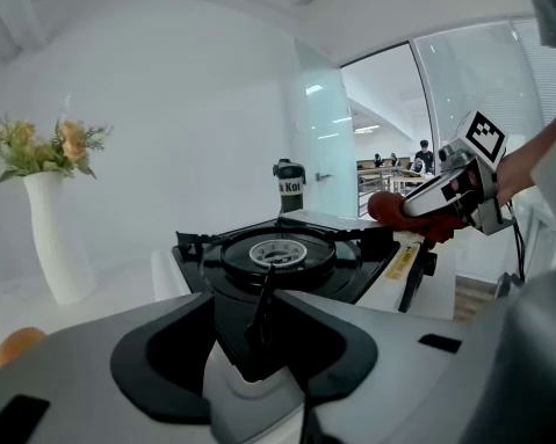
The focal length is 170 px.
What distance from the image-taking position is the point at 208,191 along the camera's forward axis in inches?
38.77

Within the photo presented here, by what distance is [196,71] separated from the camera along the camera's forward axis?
30.69 inches

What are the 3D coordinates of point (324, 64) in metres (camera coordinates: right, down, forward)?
(0.595, -1.707, 1.518)

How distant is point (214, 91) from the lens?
34.67 inches

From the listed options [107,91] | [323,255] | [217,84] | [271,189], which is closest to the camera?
[323,255]

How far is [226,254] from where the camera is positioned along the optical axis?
0.205 m

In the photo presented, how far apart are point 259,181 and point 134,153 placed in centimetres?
81.9

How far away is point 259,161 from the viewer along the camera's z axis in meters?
1.192

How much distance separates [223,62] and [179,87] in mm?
394

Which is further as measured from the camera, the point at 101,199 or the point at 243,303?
the point at 101,199

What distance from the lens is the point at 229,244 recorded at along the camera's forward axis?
0.227 meters

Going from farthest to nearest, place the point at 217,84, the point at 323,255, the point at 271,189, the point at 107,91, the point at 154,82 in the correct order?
the point at 271,189, the point at 217,84, the point at 154,82, the point at 107,91, the point at 323,255

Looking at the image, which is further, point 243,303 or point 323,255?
point 323,255

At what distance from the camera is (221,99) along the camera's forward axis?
36.29 inches

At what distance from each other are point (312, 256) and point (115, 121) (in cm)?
108.6

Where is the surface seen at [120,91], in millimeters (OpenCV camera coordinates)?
(-810, -698, 542)

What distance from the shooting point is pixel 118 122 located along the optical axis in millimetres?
585

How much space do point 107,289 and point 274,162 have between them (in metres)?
1.238

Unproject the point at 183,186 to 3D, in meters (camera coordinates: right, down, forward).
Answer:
(-0.528, -0.201, 0.884)

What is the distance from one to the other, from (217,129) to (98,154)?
0.877 metres

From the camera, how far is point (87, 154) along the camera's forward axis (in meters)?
0.185

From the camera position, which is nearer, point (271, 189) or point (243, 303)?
point (243, 303)

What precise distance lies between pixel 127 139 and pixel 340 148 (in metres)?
1.937
